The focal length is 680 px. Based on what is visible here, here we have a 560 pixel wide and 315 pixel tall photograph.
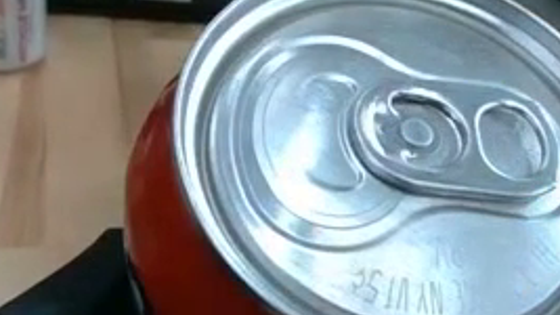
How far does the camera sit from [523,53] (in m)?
0.083

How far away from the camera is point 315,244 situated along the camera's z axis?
0.064 meters

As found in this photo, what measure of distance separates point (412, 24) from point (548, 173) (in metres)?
0.024

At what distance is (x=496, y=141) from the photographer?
7.5 cm

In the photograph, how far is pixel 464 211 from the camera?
7.0cm

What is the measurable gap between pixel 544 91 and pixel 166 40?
21.44 inches

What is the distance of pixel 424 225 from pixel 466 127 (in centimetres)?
1.3

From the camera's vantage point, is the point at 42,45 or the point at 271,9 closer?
the point at 271,9

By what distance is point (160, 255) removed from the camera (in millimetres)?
73

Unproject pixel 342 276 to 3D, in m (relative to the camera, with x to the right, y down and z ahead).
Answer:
(0.006, 0.011, 0.063)

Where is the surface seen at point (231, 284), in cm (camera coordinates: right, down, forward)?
(-0.4, 1.2, 6.4)

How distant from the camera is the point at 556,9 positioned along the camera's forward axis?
3.328 metres

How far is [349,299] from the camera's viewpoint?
0.062 m

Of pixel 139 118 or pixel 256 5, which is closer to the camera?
pixel 256 5

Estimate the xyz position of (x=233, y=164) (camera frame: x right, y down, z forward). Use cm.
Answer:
(-0.4, 0.1, 6.7)

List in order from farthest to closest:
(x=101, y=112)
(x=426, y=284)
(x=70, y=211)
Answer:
1. (x=101, y=112)
2. (x=70, y=211)
3. (x=426, y=284)

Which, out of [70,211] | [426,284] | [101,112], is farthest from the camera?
[101,112]

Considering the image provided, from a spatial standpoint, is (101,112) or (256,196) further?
(101,112)

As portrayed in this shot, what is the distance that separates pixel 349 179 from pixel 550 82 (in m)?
0.031

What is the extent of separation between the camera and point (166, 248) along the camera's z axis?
0.072 metres

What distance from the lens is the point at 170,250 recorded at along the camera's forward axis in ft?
0.234

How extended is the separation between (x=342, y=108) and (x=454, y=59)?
1.7cm
